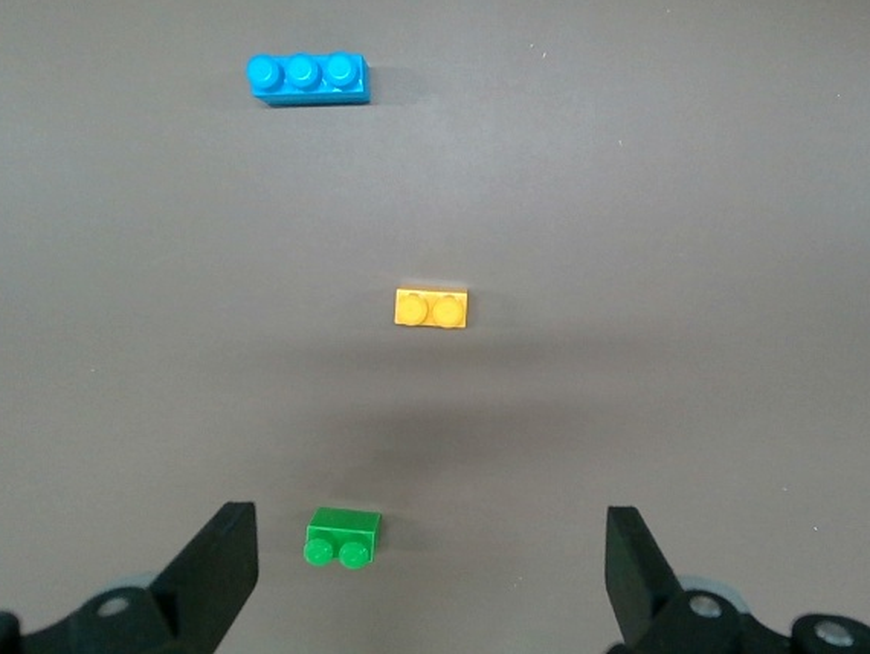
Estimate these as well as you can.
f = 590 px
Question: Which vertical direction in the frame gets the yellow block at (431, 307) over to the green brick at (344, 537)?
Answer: down

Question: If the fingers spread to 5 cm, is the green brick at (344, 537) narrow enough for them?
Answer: no

